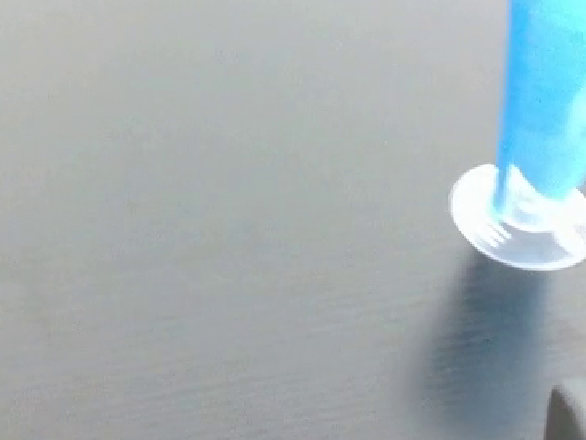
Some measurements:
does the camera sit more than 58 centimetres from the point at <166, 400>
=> Nope.
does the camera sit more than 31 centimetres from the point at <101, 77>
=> Yep.
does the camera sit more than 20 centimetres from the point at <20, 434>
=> Yep.
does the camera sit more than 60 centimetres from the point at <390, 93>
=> Nope.
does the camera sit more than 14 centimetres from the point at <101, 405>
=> Yep.
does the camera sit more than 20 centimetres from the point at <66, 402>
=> Yep.
